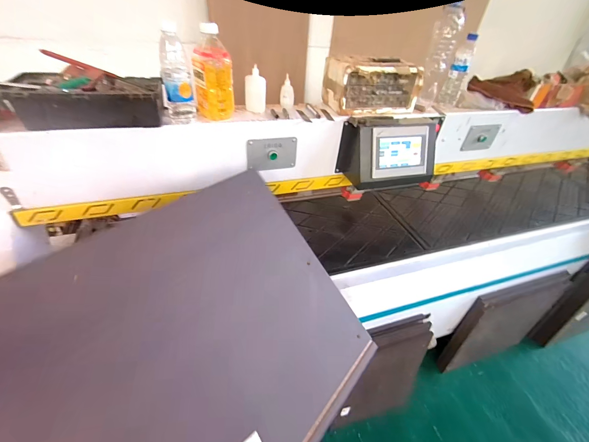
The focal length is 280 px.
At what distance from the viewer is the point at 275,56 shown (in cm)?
162.4

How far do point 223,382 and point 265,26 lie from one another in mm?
1698

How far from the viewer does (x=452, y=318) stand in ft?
4.718

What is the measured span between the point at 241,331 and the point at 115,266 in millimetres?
280

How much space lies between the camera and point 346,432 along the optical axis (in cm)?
134.8

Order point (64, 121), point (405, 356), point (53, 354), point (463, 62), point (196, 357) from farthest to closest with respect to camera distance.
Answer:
1. point (405, 356)
2. point (463, 62)
3. point (64, 121)
4. point (196, 357)
5. point (53, 354)

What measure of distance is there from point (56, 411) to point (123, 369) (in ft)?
0.304

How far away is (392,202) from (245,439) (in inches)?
44.40

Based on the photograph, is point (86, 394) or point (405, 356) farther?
point (405, 356)

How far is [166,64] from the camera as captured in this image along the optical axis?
638mm

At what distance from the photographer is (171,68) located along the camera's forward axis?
643 millimetres

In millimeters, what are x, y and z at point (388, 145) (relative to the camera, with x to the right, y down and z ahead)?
(287, -230, 856)

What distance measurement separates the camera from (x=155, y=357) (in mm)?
522

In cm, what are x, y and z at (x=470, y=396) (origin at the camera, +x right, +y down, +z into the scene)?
(96.3, 96.0, 152.8)

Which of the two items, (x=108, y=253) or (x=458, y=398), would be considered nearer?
(x=108, y=253)

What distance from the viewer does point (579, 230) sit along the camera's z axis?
1.518 meters

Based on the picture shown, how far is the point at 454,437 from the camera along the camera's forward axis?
1373 millimetres

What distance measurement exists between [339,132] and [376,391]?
1256mm

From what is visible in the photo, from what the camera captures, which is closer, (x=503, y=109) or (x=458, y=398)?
(x=503, y=109)

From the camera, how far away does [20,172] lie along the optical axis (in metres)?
0.670

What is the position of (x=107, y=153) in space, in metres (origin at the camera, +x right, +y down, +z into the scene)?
(-0.482, -0.174, 0.723)

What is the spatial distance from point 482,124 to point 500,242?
54.1 centimetres

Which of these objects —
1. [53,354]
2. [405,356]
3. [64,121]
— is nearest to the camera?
[53,354]
